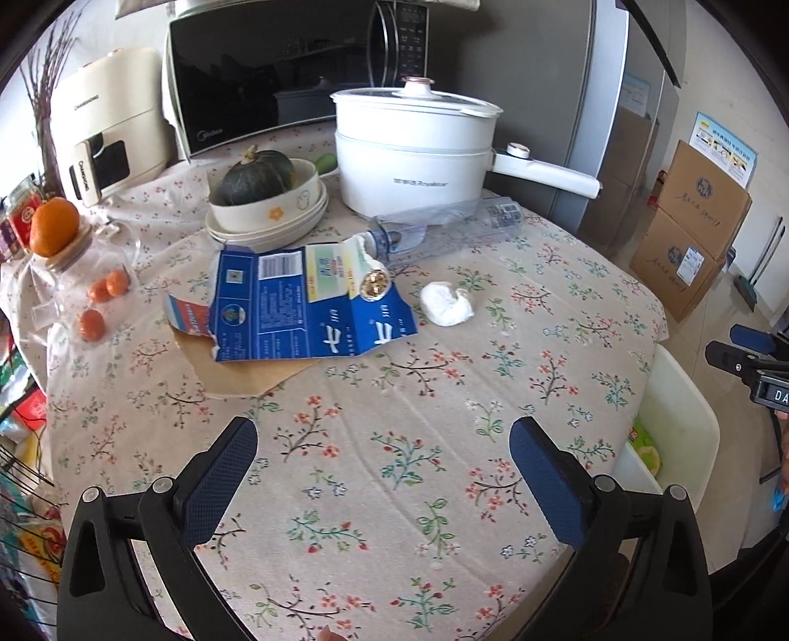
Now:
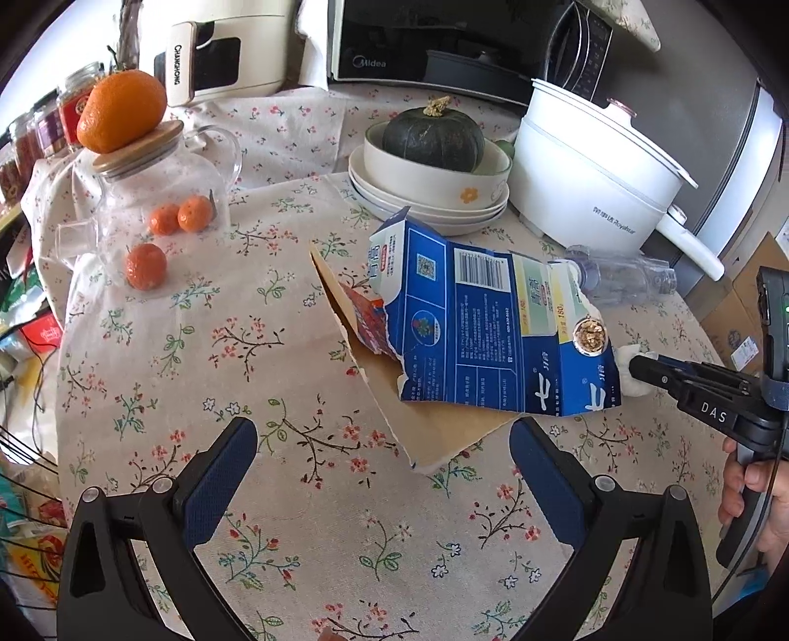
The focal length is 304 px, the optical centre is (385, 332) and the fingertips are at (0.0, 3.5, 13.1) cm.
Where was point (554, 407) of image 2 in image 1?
[347, 349]
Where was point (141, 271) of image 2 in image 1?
[89, 329]
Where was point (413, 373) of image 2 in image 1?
[223, 344]
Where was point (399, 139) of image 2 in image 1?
[225, 192]
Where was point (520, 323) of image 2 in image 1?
[308, 294]
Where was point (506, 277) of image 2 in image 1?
[298, 264]
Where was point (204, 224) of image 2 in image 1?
[125, 288]
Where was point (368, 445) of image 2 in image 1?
[209, 398]
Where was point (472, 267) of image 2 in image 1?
[271, 265]
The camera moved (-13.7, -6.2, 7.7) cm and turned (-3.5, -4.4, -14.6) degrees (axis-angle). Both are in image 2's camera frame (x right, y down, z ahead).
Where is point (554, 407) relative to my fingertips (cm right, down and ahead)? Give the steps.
In image 1: (347, 349)
Lens distortion: too large to triangulate
Depth ≈ 19.2 cm
Right of the camera ≈ 12.3 cm
Down from the camera ≈ 5.4 cm
From the fingertips = (right, down, depth) - fingertips = (12.3, 5.4, 19.2) - (0.0, 3.5, 13.1) = (12.3, 1.9, 6.1) cm
Would the fingertips close on that exact spot? no
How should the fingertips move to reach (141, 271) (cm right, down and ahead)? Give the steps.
In image 1: (89, 329)
Lens distortion: too large to triangulate
Depth ≈ 19.6 cm
Right of the camera ≈ -21.2 cm
Down from the camera ≈ -5.3 cm
From the fingertips = (right, down, depth) - fingertips = (-21.2, -5.3, 19.6) - (0.0, 3.5, 13.1) = (-21.2, -8.8, 6.5) cm
Would the fingertips close on that exact spot? no
